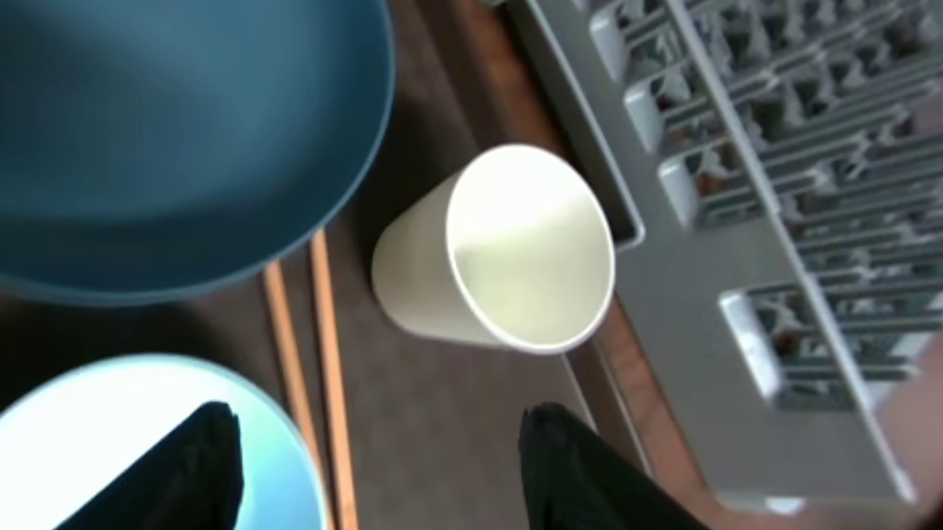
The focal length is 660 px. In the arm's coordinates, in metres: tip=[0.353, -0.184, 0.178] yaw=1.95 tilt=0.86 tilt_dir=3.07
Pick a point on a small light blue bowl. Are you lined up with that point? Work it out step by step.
Small light blue bowl: at (56, 486)
Going straight down, the gripper lands at: (164, 413)
Error right in the picture ~ -0.031 m
Error up in the picture ~ -0.024 m
Picture right, in the arm's axes = (cos(yaw), sin(yaw)) = (cos(1.95), sin(1.95)) = (-0.370, 0.929)
Picture up, in the arm's axes = (-sin(yaw), cos(yaw)) = (-0.929, -0.370)
Move = error right * picture right + error up * picture up = -0.031 * (-0.370, 0.929) + (-0.024) * (-0.929, -0.370) = (0.034, -0.020) m
Target = tip + move = (0.353, -0.184) + (0.034, -0.020) = (0.387, -0.204) m
Length of the move = sqrt(0.034**2 + (-0.020)**2) = 0.039 m
Lined up (within 0.02 m)? 0.039 >= 0.02, so no
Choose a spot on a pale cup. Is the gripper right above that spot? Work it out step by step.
Pale cup: at (506, 251)
Going straight down, the gripper lands at: (164, 413)
Error right in the picture ~ 0.129 m
Error up in the picture ~ 0.068 m
Picture right, in the arm's axes = (cos(yaw), sin(yaw)) = (cos(1.95), sin(1.95)) = (-0.370, 0.929)
Picture up, in the arm's axes = (-sin(yaw), cos(yaw)) = (-0.929, -0.370)
Move = error right * picture right + error up * picture up = 0.129 * (-0.370, 0.929) + 0.068 * (-0.929, -0.370) = (-0.111, 0.095) m
Target = tip + move = (0.353, -0.184) + (-0.111, 0.095) = (0.242, -0.089) m
Length of the move = sqrt((-0.111)**2 + 0.095**2) = 0.146 m
Lined up (within 0.02 m)? 0.146 >= 0.02, so no
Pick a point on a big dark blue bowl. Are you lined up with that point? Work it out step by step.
Big dark blue bowl: at (70, 39)
Going straight down, the gripper lands at: (164, 413)
Error right in the picture ~ -0.049 m
Error up in the picture ~ 0.141 m
Picture right, in the arm's axes = (cos(yaw), sin(yaw)) = (cos(1.95), sin(1.95)) = (-0.370, 0.929)
Picture up, in the arm's axes = (-sin(yaw), cos(yaw)) = (-0.929, -0.370)
Move = error right * picture right + error up * picture up = -0.049 * (-0.370, 0.929) + 0.141 * (-0.929, -0.370) = (-0.113, -0.098) m
Target = tip + move = (0.353, -0.184) + (-0.113, -0.098) = (0.240, -0.282) m
Length of the move = sqrt((-0.113)**2 + (-0.098)**2) = 0.150 m
Lined up (within 0.02 m)? 0.150 >= 0.02, so no
